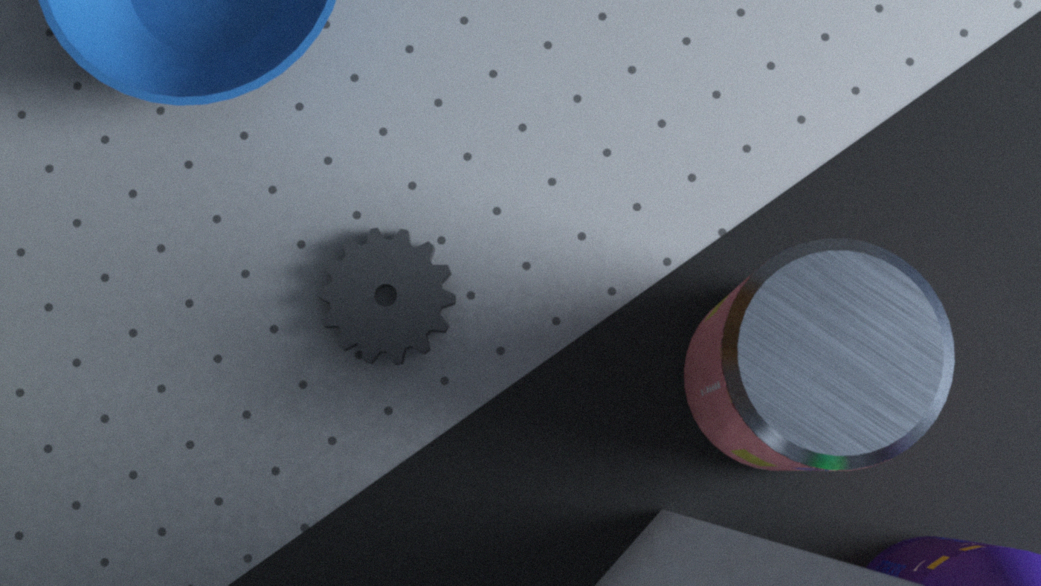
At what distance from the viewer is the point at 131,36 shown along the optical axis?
581 millimetres

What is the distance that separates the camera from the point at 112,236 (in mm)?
581

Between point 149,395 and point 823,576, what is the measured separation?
377mm

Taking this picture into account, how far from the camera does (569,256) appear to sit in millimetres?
579

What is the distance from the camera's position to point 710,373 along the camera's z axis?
48.6 cm

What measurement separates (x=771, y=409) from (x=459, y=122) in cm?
18.8

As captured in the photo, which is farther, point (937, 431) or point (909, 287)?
point (937, 431)

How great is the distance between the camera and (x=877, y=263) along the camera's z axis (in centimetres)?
45.5

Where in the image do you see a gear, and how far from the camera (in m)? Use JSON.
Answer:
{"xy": [378, 274], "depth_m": 0.570}

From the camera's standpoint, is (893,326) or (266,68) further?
(266,68)

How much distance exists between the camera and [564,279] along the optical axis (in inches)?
22.76

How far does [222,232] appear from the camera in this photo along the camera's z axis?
58.1 cm

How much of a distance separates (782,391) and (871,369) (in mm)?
26

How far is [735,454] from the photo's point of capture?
54.3 centimetres

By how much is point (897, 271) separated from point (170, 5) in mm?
286

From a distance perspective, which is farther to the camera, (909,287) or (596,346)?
(596,346)

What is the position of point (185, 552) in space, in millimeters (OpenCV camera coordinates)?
(-118, 92, 569)

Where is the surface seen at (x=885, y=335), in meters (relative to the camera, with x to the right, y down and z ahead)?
(0.103, 0.012, 0.453)
